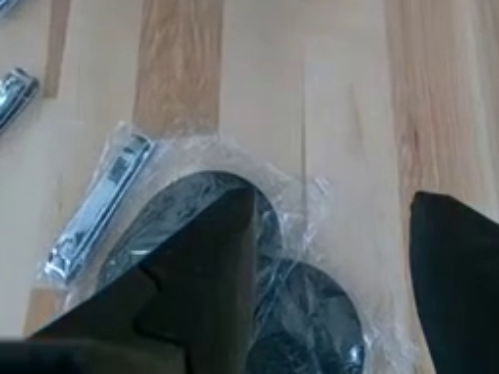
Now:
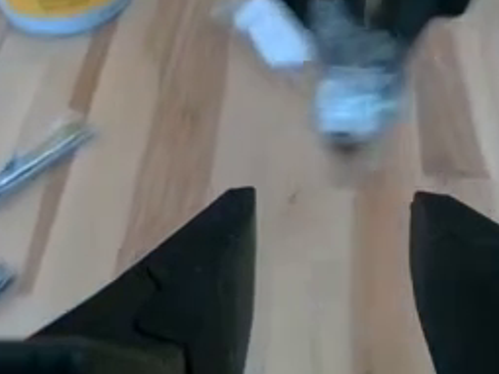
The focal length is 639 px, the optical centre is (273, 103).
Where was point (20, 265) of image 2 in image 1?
[41, 70]
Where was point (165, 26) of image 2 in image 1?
out of view
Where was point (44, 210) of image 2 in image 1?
[55, 11]
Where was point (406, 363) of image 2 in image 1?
[450, 115]
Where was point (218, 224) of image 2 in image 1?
on the gripper
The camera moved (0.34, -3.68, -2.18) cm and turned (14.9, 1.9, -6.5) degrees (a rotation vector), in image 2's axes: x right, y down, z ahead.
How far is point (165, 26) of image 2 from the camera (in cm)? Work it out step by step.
Match in image 1: out of view, so can't triangulate
Depth ≈ 48.4 cm
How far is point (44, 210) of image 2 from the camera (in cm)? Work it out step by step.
Match in image 1: (55, 11)
Lens distortion: small
Corrected for the turn = (55, 11) rotated by (-14.9, -1.9, 6.5) degrees = (35, 152)
Shift in y = 152 - 210 = -58 px
Pixels from centre = 152 - 103 = 49 px
Depth = (focal length · move down - pixels from centre · move ahead) / shift = (639 · (-3.68) - 49 · (-2.18)) / (-58) = (-2351.52 - (-106.82)) / (-58) = -2244.7 / (-58) = 38.7 cm
